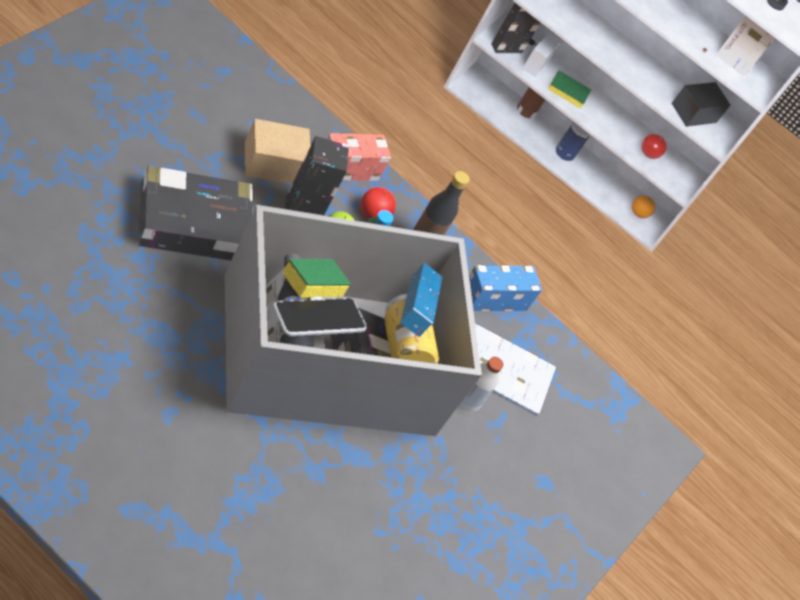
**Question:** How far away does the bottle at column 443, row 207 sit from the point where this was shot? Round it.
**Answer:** 9 feet.

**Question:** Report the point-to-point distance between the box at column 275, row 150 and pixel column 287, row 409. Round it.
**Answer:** 2 feet.

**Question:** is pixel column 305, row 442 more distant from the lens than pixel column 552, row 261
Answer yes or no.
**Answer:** No.

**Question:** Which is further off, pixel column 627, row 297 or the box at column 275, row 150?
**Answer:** Pixel column 627, row 297.

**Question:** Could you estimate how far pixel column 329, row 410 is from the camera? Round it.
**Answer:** 9 feet.

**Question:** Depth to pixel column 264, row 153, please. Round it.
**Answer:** 10 feet.

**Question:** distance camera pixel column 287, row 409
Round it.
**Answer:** 9 feet.

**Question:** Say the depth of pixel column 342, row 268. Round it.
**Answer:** 9 feet.

